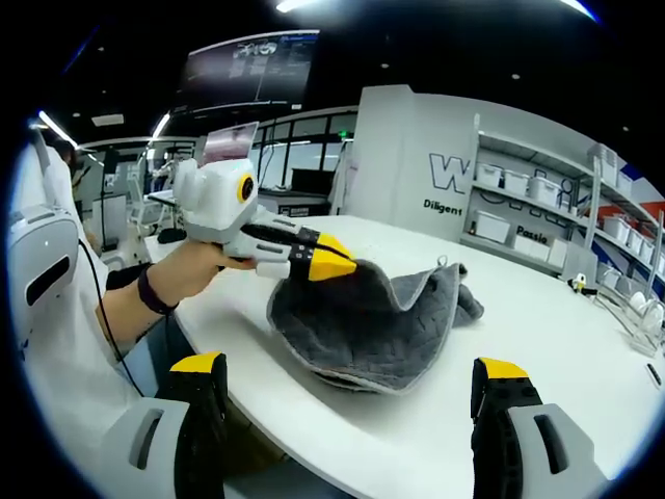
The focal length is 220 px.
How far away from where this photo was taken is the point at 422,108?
236.5 centimetres

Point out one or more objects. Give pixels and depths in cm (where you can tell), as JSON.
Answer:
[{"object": "grey towel", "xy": [374, 317], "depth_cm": 25.5}, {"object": "monitor", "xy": [231, 142], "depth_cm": 63.5}, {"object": "white table", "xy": [540, 352]}]

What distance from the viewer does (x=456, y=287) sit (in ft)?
0.954

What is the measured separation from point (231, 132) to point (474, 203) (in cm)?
265.2

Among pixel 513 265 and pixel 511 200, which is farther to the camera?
pixel 511 200

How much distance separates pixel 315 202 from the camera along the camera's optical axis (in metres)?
2.791

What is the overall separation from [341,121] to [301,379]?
4.348m

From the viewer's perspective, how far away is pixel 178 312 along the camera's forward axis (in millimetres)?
235

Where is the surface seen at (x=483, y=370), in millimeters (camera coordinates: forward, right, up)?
(83, 68, -55)

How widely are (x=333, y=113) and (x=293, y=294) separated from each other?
4.395 metres

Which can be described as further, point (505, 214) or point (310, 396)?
point (505, 214)

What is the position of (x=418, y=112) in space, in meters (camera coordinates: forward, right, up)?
(2.406, 0.987, 2.012)

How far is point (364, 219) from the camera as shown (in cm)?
132.5

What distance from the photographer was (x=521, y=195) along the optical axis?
1583 millimetres

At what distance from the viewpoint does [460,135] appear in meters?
2.226

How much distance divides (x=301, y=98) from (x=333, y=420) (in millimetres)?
767

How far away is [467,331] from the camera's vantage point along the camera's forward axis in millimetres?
307

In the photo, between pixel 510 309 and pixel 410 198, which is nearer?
pixel 510 309
